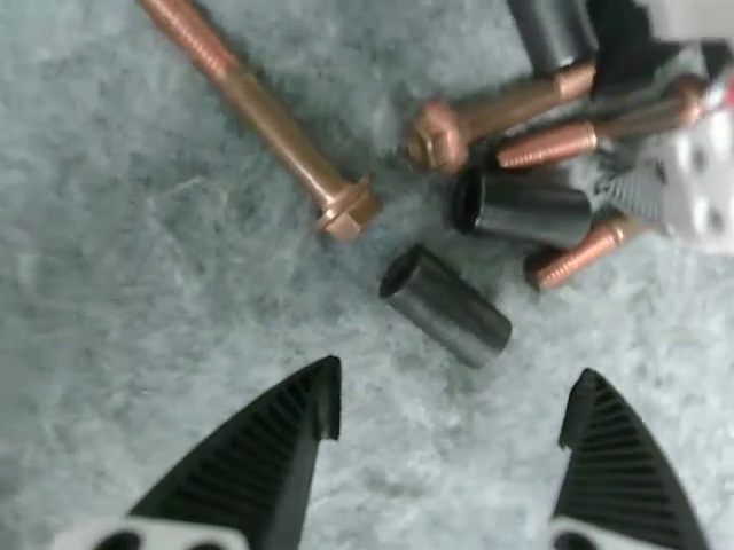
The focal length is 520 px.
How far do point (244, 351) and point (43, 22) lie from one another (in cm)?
8.6

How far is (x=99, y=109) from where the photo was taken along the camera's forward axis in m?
0.12

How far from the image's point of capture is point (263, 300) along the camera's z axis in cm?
13.2

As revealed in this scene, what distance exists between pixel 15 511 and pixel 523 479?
0.14 meters

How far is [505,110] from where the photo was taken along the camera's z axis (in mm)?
143

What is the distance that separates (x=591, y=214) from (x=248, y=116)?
3.71 inches

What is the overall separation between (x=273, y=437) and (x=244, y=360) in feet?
0.12

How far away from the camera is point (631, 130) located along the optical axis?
5.50 inches

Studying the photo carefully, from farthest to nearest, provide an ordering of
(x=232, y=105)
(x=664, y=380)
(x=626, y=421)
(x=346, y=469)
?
(x=664, y=380)
(x=346, y=469)
(x=232, y=105)
(x=626, y=421)

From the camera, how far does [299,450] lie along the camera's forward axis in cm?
9.8

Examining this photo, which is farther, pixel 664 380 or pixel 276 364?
pixel 664 380

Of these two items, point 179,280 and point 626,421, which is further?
point 179,280

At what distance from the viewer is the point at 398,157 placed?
14.2 centimetres

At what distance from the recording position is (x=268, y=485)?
8.7 centimetres

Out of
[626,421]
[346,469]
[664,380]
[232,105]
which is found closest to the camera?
[626,421]

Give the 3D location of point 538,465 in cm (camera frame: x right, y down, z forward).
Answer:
(5.1, 6.1, 16.6)

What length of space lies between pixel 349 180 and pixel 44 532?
0.11 m

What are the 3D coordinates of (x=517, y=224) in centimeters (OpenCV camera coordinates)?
(3.7, -1.4, 13.8)

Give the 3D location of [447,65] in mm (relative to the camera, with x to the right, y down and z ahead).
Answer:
(19, -58, 144)

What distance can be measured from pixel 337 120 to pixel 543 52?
0.198 ft

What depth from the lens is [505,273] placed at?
15.7 cm

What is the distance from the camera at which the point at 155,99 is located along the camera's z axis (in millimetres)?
120

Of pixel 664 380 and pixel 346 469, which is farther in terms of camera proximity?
pixel 664 380
